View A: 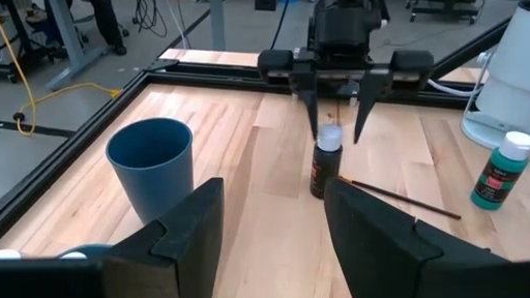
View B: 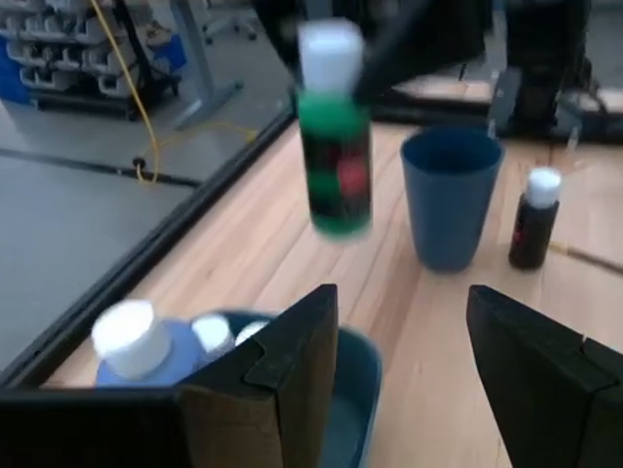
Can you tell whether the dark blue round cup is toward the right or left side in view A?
left
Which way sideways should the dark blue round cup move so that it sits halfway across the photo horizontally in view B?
left
